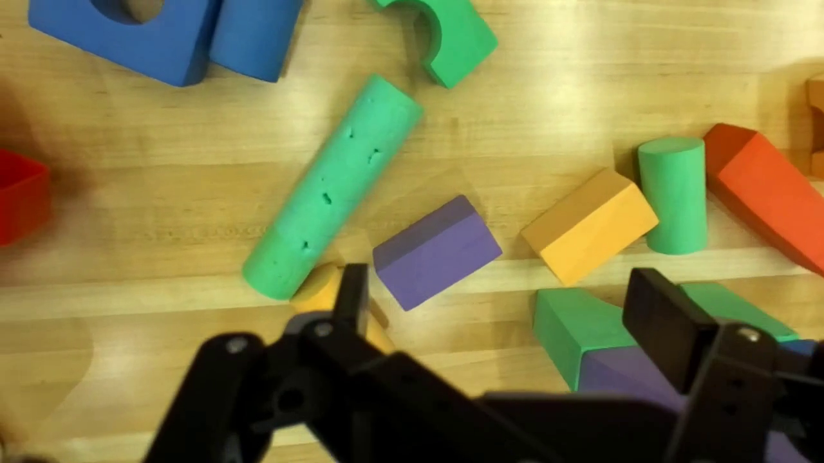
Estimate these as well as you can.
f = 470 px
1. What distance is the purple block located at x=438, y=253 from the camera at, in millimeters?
About 295 mm from the camera.
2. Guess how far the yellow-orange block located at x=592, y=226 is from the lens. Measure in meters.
Estimated at 0.301 m.
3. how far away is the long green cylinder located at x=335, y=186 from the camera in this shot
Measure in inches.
Estimated at 10.8 in.
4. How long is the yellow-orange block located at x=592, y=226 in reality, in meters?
close to 0.074 m
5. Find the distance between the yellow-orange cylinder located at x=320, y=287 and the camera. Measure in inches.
I'd estimate 11.9 in.
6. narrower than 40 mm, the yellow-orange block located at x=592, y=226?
No.
